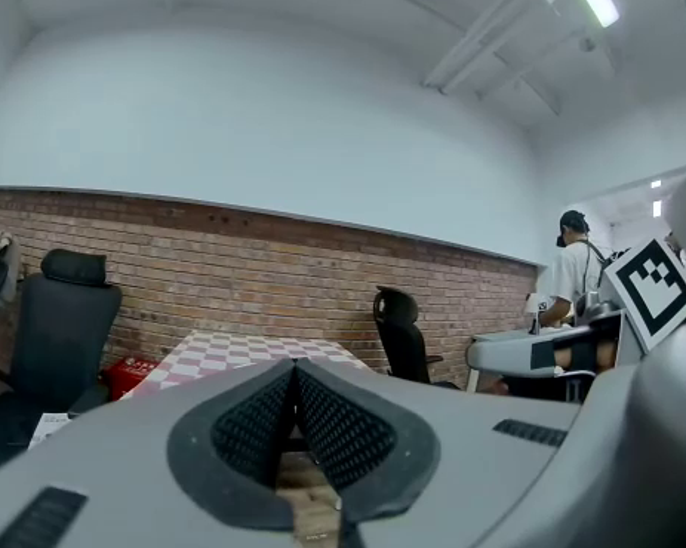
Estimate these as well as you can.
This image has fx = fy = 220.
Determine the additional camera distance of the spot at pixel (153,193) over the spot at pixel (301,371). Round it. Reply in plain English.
0.70 meters, approximately.
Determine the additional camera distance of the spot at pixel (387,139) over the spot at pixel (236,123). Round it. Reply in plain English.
0.39 meters, approximately.
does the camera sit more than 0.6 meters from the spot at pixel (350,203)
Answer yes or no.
yes
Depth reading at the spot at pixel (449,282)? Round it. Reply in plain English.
The camera is 1.71 meters from the spot at pixel (449,282).
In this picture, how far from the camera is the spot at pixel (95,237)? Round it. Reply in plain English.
I'd estimate 0.77 meters.
